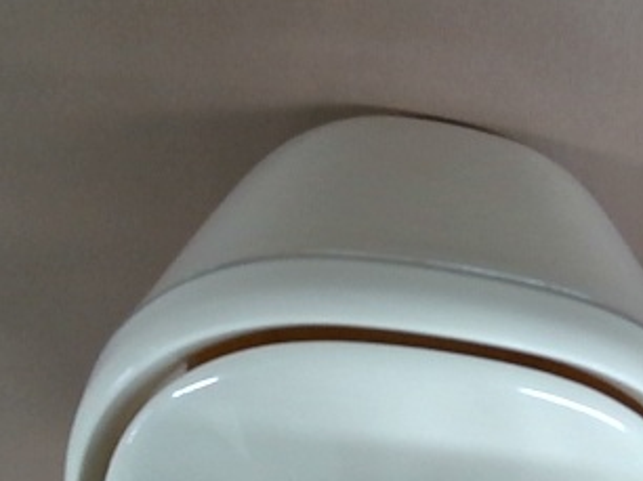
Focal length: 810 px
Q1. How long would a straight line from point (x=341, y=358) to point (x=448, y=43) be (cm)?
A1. 14.0cm.

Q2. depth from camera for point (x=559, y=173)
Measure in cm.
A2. 23.6cm.

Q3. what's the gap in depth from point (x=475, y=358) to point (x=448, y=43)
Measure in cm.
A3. 11.4cm.

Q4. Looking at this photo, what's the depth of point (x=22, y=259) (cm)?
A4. 28.7cm.

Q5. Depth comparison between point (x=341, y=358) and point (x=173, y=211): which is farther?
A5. Point (x=173, y=211).

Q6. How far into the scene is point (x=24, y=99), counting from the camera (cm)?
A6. 26.4cm.

